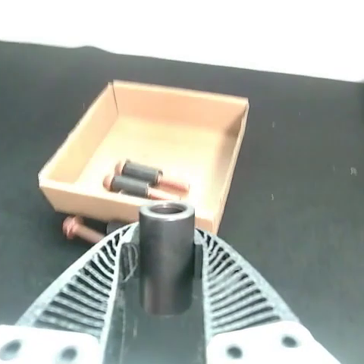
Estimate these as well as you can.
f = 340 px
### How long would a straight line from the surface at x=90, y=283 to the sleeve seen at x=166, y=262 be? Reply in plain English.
Roughly 29 mm in a straight line.

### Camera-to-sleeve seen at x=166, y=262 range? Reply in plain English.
Roughly 116 mm from the viewpoint.

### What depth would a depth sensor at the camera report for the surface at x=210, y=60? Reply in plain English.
Roughly 478 mm.

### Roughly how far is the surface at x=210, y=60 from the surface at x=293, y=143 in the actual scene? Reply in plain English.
I get 186 mm.

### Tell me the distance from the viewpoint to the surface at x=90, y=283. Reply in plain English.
I'd say 96 mm.

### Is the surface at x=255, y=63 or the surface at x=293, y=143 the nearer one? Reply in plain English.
The surface at x=293, y=143 is closer.

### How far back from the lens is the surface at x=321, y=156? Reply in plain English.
Approximately 357 mm.

